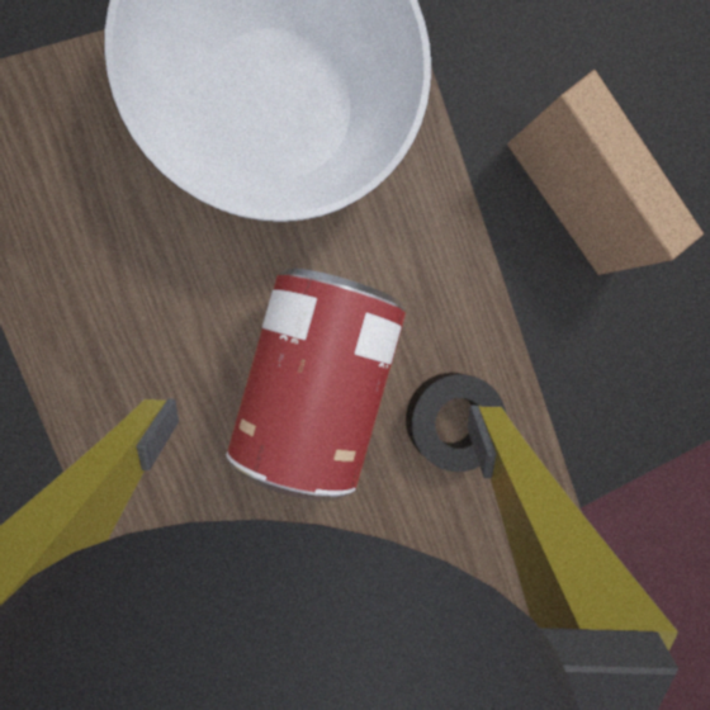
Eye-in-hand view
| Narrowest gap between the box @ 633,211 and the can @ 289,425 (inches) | 5.1 |
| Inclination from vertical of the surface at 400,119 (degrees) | 29 |
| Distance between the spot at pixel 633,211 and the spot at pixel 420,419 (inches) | 6.5 |
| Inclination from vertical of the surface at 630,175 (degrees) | 90 |
